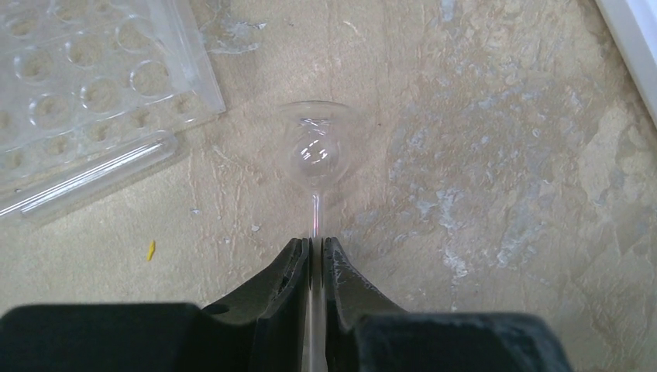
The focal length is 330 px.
Input: Camera-to-pixel 314,59 range?
Output: 16.2 cm or so.
Input: Camera-to-pixel 373,170 range?
Output: 15.9 cm or so.
Input: Camera-to-pixel 589,305 range?
Output: 15.8 cm or so.
